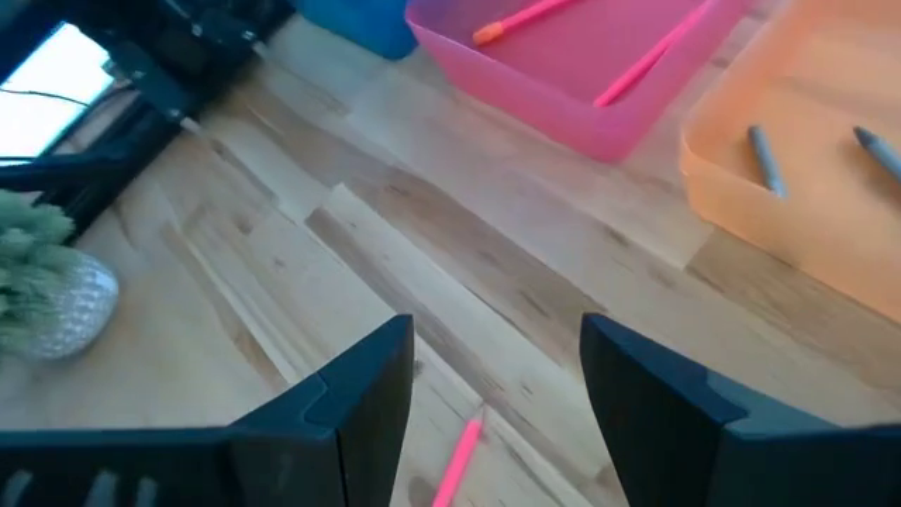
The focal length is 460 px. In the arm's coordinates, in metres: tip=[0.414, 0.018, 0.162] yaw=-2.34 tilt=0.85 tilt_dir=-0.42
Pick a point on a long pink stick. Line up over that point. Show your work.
Long pink stick: pixel (454, 469)
Where the gripper would land: (590, 405)
Gap right in the image: about -0.080 m
Gap up in the image: about -0.033 m
Image right, in the arm's axes = (cos(yaw), sin(yaw)) = (cos(-2.34), sin(-2.34)) = (-0.696, -0.718)
Image up, in the arm's axes = (-sin(yaw), cos(yaw)) = (0.718, -0.696)
Move = gap right * image right + gap up * image up = -0.080 * (-0.696, -0.718) + (-0.033) * (0.718, -0.696) = (0.032, 0.080) m
Target = tip + move = (0.414, 0.018) + (0.032, 0.080) = (0.446, 0.098) m
Length of the move = sqrt(0.032^2 + 0.080^2) = 0.086 m
Lined up before moving (within 0.02 m)? 0.086 >= 0.02, so no
